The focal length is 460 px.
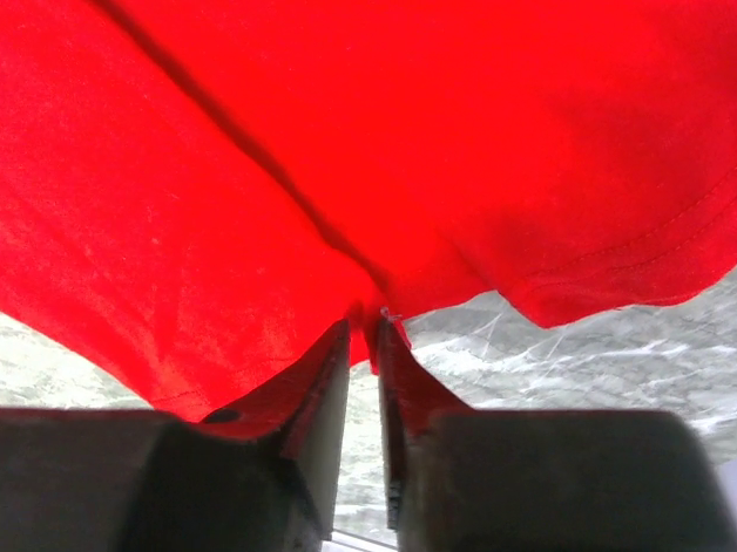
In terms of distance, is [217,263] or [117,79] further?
[217,263]

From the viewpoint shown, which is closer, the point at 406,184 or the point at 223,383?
the point at 406,184

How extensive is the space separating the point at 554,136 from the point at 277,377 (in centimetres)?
8.4

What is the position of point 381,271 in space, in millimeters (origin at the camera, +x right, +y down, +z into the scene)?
(4, -1, 141)

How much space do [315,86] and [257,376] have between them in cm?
11.9

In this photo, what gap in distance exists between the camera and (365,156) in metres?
0.117

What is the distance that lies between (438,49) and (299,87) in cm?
3.3

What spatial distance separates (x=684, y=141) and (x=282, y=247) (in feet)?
0.352

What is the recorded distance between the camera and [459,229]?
12.5cm

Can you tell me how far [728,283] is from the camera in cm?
13.3

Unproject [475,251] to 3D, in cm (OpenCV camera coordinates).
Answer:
(3.0, -0.7, 12.8)

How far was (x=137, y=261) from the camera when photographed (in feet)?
0.504

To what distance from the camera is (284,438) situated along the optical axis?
6.2 cm

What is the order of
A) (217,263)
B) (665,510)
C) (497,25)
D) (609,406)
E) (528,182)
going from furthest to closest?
(609,406), (217,263), (528,182), (497,25), (665,510)

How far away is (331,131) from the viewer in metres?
0.114

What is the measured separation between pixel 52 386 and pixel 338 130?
7.87 inches

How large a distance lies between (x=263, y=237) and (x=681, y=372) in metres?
0.153

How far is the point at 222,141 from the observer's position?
11.8 cm

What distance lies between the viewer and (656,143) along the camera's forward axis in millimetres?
103

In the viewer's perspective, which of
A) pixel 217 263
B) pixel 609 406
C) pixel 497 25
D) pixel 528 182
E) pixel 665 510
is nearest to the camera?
pixel 665 510

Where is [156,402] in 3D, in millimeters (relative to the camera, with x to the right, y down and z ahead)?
(-92, 55, 201)

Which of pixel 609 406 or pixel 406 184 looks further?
pixel 609 406

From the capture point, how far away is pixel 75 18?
101mm
